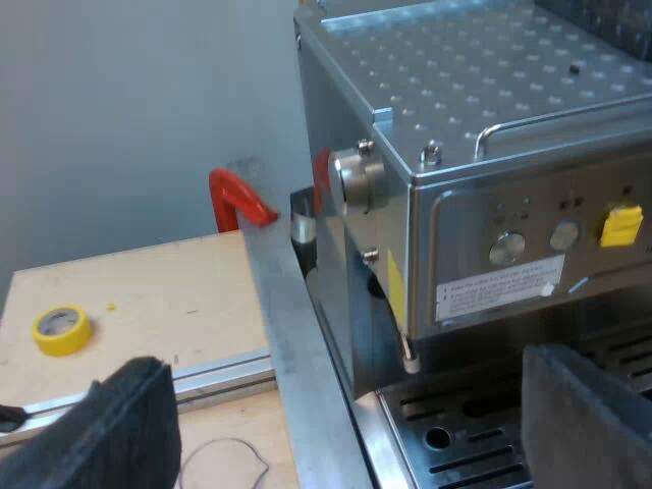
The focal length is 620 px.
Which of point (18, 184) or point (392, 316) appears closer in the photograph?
point (392, 316)

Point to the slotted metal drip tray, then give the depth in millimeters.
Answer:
(458, 448), 461 millimeters

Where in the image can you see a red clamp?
(239, 199)

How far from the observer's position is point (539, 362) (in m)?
0.111

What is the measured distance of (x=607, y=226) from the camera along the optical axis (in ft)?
0.942

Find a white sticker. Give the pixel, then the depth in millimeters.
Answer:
(499,288), 304 millimeters

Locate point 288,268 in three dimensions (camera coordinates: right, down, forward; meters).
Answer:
(-0.048, 0.009, 0.647)

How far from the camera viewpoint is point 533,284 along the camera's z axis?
0.307 meters

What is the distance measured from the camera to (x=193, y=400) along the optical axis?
567 millimetres

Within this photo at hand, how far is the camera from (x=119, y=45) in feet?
2.677

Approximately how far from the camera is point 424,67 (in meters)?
0.320

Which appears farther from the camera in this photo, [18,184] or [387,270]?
[18,184]

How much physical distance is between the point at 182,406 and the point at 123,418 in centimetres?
49.7

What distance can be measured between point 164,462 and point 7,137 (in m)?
0.865

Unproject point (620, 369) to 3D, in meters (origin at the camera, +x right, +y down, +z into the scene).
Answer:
(0.235, 0.090, 0.511)

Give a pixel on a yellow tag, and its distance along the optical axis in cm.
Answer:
(620, 224), 28.5 cm

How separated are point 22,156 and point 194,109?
24.2cm

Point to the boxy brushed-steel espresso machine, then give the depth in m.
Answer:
(480,132), 0.264 m

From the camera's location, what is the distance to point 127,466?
0.095 metres

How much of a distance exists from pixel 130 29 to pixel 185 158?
0.194 metres

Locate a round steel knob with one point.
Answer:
(356, 175)

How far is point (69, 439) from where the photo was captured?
8.5 cm

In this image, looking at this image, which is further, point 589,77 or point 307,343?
point 307,343
